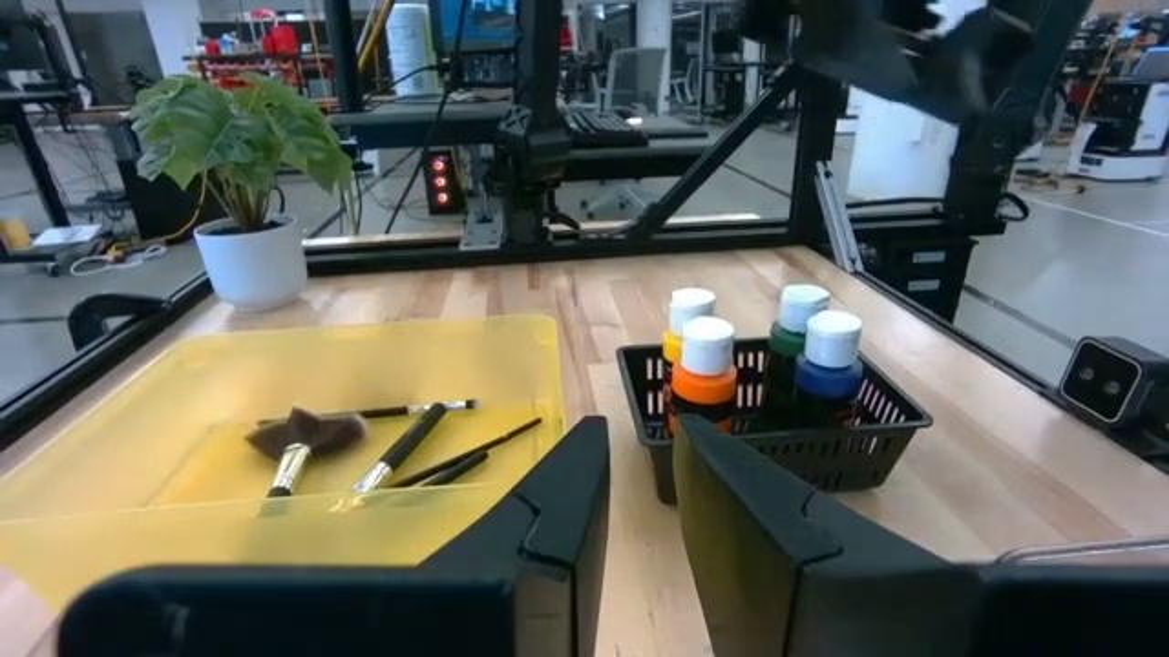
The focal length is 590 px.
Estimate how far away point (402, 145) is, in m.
1.144
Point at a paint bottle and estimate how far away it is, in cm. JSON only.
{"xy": [830, 371], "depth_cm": 30.7}
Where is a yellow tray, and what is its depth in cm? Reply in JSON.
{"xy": [139, 491], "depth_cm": 34.0}
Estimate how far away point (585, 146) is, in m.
1.175
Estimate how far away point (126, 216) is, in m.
4.065
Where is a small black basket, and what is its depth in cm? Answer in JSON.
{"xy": [842, 457], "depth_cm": 31.6}
